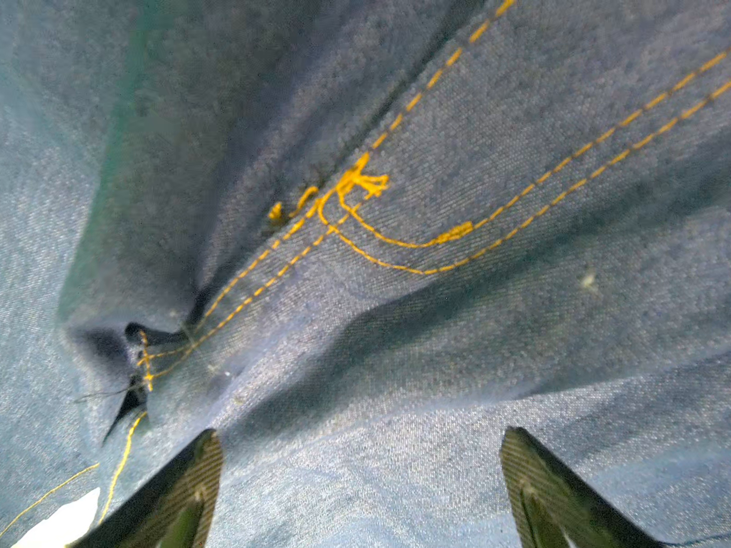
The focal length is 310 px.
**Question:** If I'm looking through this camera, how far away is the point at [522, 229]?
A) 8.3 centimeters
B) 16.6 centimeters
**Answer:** A

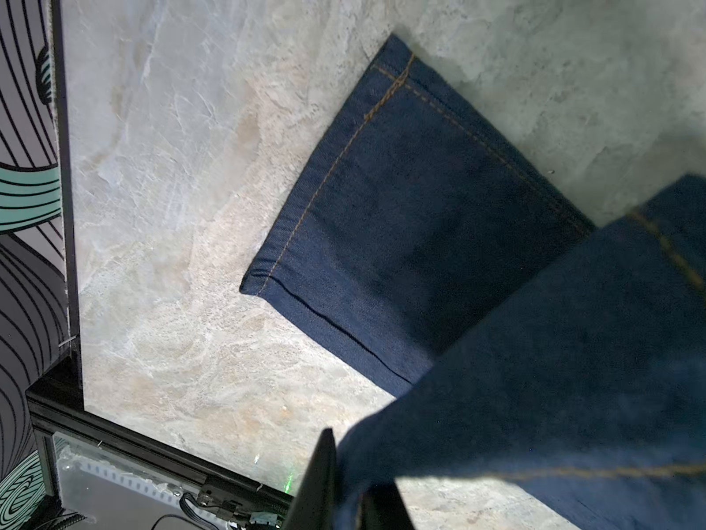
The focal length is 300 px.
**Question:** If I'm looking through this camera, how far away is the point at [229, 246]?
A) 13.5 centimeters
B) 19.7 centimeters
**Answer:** B

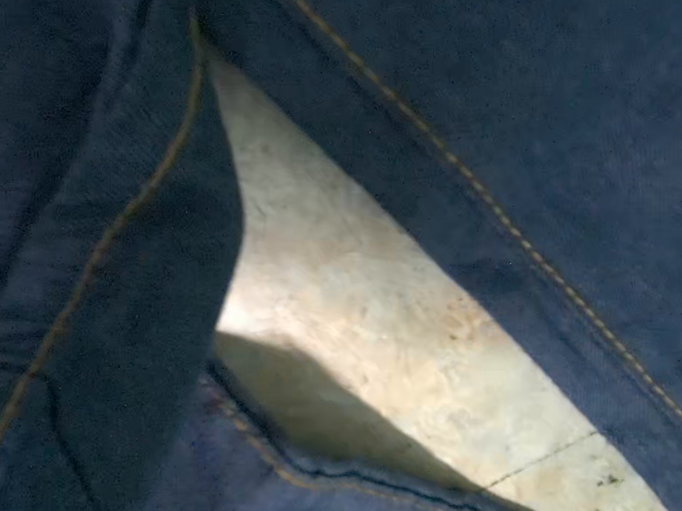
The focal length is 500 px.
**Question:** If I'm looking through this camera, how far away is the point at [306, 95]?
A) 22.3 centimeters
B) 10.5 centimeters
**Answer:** B

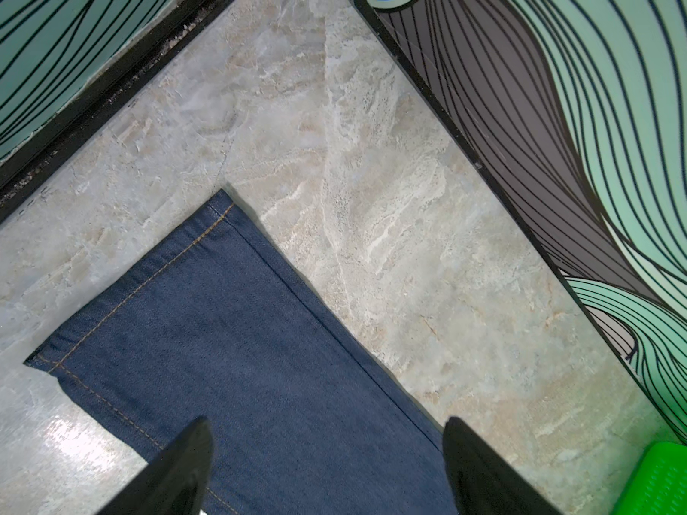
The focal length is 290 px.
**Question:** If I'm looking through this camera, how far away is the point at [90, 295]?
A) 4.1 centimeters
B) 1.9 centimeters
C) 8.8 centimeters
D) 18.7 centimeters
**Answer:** D

